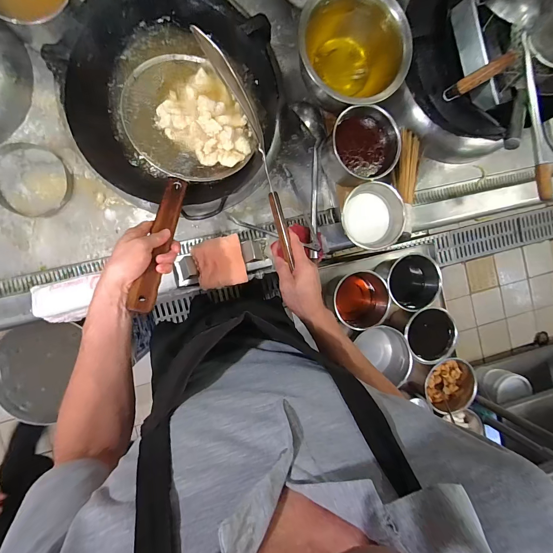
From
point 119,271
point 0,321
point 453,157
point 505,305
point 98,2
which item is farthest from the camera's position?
point 505,305

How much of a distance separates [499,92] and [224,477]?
97.1 centimetres

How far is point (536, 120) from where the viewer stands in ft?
2.262

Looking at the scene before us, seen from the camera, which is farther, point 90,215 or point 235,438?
point 90,215

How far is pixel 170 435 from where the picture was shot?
0.899 ft

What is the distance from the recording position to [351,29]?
2.291 feet

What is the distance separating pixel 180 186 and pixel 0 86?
1.645ft

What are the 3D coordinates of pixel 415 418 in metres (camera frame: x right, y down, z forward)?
(0.131, 0.134, 0.275)

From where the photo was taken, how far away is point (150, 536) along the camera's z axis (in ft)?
0.654

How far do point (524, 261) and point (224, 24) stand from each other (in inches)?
78.27

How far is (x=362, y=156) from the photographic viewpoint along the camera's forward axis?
0.753m

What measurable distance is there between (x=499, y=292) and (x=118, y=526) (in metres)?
2.073

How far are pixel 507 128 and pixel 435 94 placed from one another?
0.194 metres

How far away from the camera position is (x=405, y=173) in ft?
2.648

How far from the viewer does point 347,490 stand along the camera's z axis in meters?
0.193

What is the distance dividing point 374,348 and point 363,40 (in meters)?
0.800

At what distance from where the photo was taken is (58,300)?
0.691 meters

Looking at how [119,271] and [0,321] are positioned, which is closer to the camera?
[119,271]

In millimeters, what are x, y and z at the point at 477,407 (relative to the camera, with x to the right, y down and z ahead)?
(840, 548, 1220)

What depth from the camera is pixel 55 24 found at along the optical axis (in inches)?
26.34

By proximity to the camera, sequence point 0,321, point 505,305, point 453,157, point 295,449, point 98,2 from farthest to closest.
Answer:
point 505,305
point 453,157
point 0,321
point 98,2
point 295,449

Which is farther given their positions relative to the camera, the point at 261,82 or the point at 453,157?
the point at 453,157

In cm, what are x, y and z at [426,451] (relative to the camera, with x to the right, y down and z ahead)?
(12.5, 14.5, 24.2)
